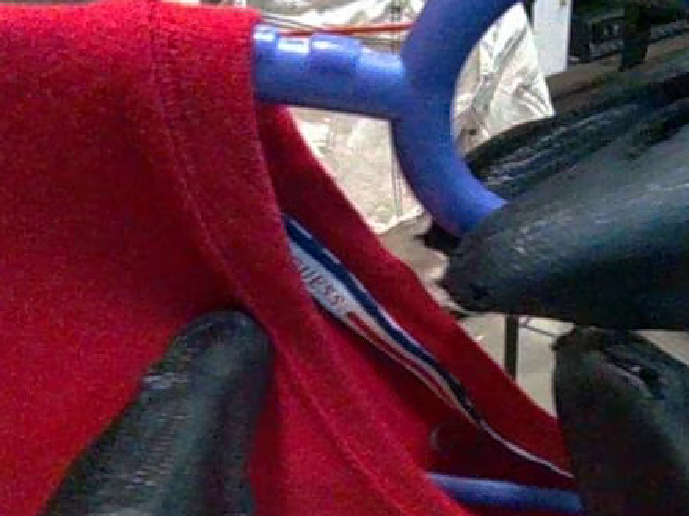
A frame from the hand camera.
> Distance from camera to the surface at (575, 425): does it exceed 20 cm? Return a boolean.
false
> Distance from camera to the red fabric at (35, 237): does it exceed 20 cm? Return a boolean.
false
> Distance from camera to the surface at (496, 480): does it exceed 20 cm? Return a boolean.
false
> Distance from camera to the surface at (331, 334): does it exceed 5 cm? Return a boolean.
true
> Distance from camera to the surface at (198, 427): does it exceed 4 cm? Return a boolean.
true
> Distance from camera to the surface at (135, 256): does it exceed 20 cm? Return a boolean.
false
